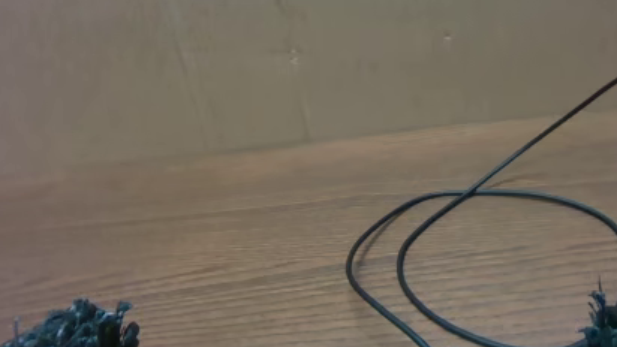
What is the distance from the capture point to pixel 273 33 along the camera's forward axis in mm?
607

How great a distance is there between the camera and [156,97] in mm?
683

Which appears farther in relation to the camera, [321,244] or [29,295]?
[29,295]

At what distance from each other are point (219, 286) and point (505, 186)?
0.284 metres

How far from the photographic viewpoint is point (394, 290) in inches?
14.67

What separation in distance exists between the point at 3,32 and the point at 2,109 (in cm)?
12.0

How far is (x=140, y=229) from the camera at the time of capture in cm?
55.5

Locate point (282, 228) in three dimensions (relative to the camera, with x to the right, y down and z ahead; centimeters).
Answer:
(-2.4, 5.4, 49.0)

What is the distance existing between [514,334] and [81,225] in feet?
1.614

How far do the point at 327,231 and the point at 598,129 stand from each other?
0.331 metres

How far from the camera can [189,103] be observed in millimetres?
678

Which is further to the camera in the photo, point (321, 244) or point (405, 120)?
point (405, 120)

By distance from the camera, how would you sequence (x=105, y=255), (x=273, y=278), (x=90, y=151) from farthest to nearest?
(x=90, y=151), (x=105, y=255), (x=273, y=278)

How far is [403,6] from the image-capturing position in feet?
1.830

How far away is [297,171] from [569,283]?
0.337 m

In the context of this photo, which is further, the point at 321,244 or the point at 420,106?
the point at 420,106

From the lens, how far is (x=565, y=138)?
0.515 m

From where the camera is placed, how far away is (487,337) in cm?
31.3

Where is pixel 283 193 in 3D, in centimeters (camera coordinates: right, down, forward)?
(-2.6, 2.2, 55.0)

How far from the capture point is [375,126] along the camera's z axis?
0.634 metres

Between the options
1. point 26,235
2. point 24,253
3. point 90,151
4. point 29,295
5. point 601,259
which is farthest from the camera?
point 90,151

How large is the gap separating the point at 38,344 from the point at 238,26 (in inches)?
22.70

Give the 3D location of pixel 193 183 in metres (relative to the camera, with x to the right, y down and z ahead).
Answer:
(-0.141, 0.011, 0.627)
